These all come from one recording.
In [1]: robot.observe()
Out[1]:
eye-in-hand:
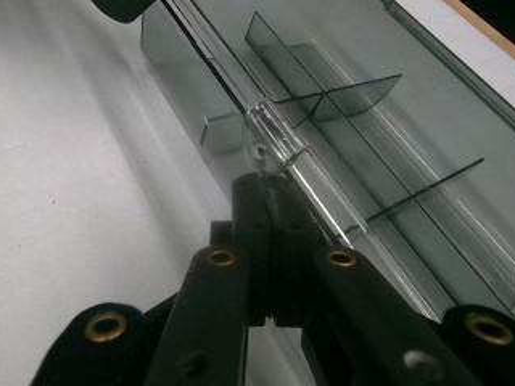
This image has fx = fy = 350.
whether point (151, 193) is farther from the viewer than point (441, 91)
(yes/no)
no

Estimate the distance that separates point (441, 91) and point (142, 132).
145 mm

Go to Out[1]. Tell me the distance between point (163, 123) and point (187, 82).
28 mm

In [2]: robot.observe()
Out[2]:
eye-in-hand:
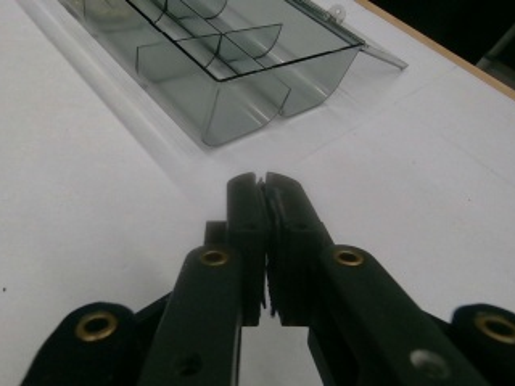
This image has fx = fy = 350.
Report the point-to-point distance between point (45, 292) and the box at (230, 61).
177 mm

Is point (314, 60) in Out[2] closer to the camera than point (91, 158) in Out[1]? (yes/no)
no

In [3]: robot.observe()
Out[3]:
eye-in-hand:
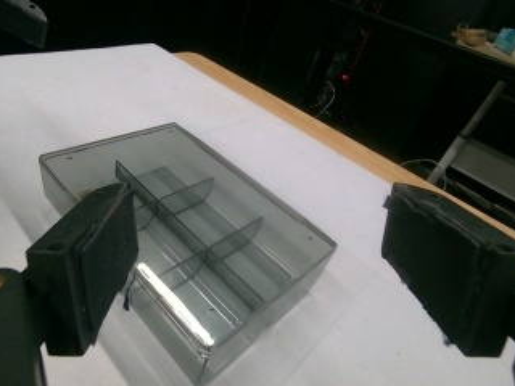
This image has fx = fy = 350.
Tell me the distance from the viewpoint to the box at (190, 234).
248 mm

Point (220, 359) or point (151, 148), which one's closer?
point (220, 359)

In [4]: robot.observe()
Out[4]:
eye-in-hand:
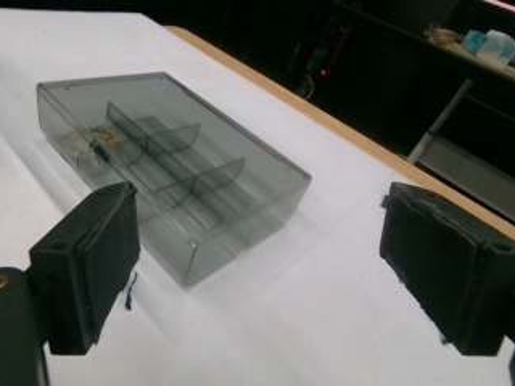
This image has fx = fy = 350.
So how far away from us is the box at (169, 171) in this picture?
274 mm

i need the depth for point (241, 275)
236 mm

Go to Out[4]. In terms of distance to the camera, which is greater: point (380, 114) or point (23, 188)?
point (380, 114)

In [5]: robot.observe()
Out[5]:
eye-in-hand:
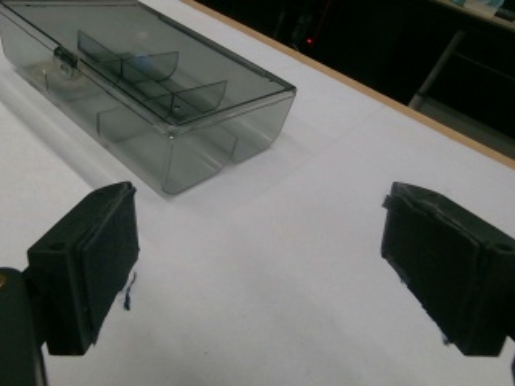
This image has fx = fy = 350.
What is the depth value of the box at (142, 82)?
283 mm

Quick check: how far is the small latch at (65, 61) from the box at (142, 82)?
90 mm

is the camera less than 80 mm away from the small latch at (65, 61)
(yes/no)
no

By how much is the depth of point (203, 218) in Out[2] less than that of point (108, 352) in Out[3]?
37 mm

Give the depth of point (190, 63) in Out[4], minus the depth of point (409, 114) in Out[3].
-1087 mm

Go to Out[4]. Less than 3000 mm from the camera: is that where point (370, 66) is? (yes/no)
yes

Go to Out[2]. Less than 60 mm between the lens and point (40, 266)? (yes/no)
no

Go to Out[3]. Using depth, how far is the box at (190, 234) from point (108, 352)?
91 mm

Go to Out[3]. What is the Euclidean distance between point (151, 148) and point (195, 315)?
158 mm

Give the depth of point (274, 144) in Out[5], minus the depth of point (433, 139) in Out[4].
-1288 mm

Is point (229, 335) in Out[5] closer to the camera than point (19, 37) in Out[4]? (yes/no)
yes

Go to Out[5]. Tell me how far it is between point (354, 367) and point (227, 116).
139 mm

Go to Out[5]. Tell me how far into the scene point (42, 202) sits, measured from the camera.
172 mm

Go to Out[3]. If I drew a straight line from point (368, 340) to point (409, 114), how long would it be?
1537 mm

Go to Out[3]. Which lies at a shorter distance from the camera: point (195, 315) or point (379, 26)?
point (195, 315)

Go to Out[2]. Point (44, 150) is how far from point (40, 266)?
59 mm

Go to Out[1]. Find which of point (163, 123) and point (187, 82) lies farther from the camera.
point (163, 123)

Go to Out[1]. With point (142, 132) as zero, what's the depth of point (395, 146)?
49 mm

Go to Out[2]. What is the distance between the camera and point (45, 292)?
116 mm

